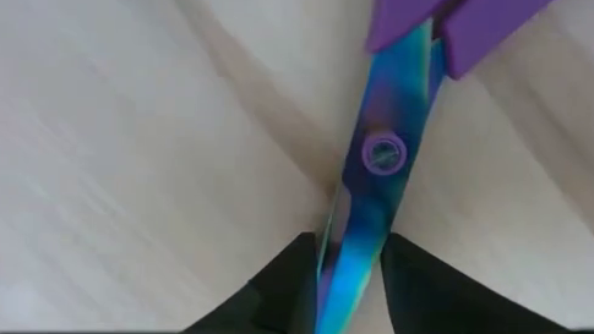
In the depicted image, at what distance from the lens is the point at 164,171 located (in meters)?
0.111

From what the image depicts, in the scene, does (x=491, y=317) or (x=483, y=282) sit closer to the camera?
(x=491, y=317)

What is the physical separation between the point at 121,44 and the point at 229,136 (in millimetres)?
35

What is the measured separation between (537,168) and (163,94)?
0.097 meters

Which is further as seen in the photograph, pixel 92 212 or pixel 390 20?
pixel 92 212

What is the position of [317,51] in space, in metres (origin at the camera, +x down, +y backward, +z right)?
(-0.028, -0.097, 0.005)

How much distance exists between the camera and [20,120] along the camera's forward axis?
11.4cm

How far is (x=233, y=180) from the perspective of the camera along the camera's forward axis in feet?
0.358

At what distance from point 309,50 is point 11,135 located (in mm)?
88

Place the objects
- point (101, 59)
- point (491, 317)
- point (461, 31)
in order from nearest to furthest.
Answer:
point (491, 317) < point (461, 31) < point (101, 59)

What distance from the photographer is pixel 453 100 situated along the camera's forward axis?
0.311 ft

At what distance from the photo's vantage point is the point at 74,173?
0.116m

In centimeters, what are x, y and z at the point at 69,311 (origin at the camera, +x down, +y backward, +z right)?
(4.7, -13.0, -7.4)

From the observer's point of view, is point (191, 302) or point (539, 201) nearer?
point (539, 201)

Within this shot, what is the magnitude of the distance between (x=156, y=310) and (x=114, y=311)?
14mm

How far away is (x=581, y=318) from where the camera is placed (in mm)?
104

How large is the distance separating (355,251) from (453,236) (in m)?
0.027

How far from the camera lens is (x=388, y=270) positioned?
3.80 inches

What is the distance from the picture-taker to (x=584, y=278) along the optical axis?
0.332 ft

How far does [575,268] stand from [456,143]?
0.048 meters

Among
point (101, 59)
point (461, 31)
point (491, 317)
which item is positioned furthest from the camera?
point (101, 59)

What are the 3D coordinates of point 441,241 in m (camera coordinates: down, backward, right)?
(0.020, -0.105, 0.039)

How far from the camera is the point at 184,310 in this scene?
12.3 centimetres
